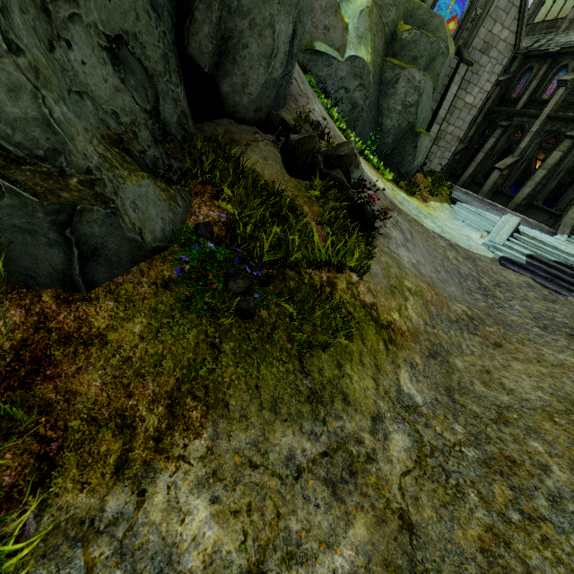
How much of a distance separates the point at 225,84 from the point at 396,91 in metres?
10.3

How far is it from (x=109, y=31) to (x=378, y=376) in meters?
5.16

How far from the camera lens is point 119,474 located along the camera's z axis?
180cm

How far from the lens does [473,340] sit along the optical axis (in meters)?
5.54

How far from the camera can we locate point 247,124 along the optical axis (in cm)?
502

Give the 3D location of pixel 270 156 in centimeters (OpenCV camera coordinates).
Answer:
(-30, -239, 526)

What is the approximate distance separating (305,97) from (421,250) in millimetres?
5084

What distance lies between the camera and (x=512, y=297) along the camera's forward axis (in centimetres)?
814

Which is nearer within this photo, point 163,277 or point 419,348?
point 163,277

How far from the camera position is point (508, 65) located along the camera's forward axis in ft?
69.5

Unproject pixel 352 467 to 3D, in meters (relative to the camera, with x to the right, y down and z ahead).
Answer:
(0.62, 1.70, 2.71)

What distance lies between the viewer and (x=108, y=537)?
1602 millimetres

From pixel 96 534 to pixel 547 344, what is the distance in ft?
24.8

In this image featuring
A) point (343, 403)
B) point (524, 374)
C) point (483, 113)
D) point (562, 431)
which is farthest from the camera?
point (483, 113)

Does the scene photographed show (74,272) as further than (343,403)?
No

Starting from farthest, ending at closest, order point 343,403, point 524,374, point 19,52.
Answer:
point 524,374 → point 343,403 → point 19,52

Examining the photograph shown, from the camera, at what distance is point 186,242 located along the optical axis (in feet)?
10.2

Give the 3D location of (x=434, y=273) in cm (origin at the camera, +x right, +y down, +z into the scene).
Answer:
(367, -35, 714)

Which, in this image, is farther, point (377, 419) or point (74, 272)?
point (377, 419)

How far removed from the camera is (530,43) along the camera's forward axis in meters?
20.4

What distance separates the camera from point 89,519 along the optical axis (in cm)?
161

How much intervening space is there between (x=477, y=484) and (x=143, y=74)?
6153 millimetres

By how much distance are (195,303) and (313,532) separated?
85.1 inches
